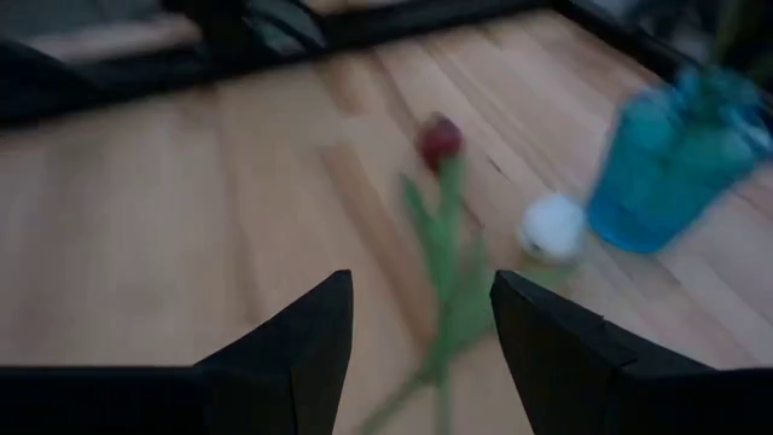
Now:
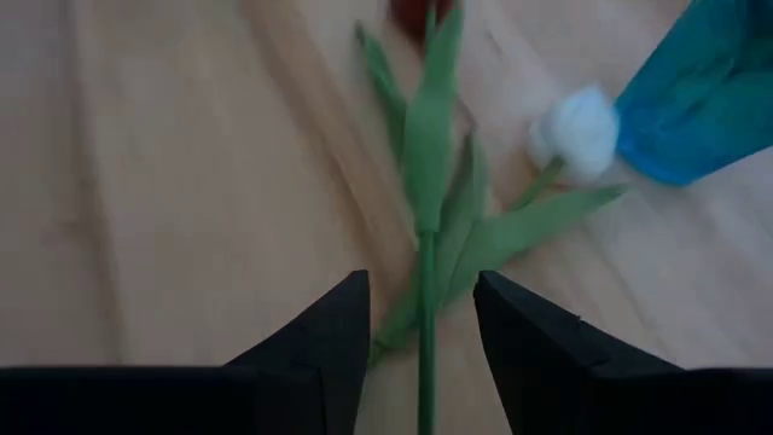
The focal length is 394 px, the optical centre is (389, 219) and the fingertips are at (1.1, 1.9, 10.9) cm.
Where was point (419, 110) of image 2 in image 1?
[441, 220]
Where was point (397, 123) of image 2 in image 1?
[423, 230]
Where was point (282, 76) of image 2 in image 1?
[353, 209]
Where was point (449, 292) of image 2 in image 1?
[464, 341]
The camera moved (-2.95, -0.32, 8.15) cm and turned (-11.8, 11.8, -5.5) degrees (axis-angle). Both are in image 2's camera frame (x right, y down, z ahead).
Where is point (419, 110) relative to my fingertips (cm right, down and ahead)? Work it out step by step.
In image 1: (441, 220)
Lens distortion: small
Without the rotation = (441, 220) rotated by (11.8, -11.8, 5.5) degrees = (363, 139)
Shift in x = 363 − 419 = -56 px
Pixels from centre = 363 − 389 = -26 px
Depth = (focal length × move right − pixels from centre × move ahead) ÷ shift = (394 × (-2.95) − (-26) × 8.15) ÷ (-56) = (-1162.3 − (-211.9)) ÷ (-56) = -950.4 ÷ (-56) = 17.0 cm
Right of the camera = (x − centre x) × depth ÷ focal length = (419 − 389) × 17.0 ÷ 394 = 1.3 cm
Down from the camera = (y − centre y) × depth ÷ focal length = (110 − 219) × 17.0 ÷ 394 = -4.7 cm
From the fingertips = (right, down, depth) − fingertips = (1.3, -4.7, 17.0) − (1.1, 1.9, 10.9) = (0.2, -6.6, 6.1) cm
Between the fingers? no
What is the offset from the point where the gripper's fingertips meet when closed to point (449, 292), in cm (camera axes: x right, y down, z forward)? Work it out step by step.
In image 1: (464, 341)
Lens distortion: small
Without the rotation = (464, 341) rotated by (11.8, -11.8, 5.5) degrees = (373, 257)
Shift in x = 373 − 449 = -76 px
Pixels from centre = 373 − 389 = -16 px
Depth = (focal length × move right − pixels from centre × move ahead) ÷ shift = (394 × (-2.95) − (-16) × 8.15) ÷ (-76) = (-1162.3 − (-130.4)) ÷ (-76) = -1031.9 ÷ (-76) = 13.6 cm
Right of the camera = (x − centre x) × depth ÷ focal length = (449 − 389) × 13.6 ÷ 394 = 2.1 cm
Down from the camera = (y − centre y) × depth ÷ focal length = (292 − 219) × 13.6 ÷ 394 = 2.5 cm
From the fingertips = (right, down, depth) − fingertips = (2.1, 2.5, 13.6) − (1.1, 1.9, 10.9) = (1.0, 0.6, 2.7) cm
Between the fingers? no
